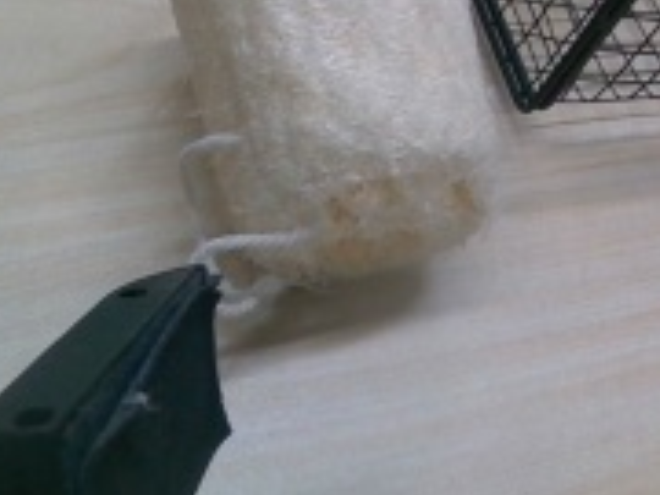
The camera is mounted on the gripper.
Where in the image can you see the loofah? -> 331,56
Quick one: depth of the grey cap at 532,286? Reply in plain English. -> I can't tell, because I don't see any grey cap.
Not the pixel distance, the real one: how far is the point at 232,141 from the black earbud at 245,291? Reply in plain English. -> I don't see the black earbud anywhere in the frame.
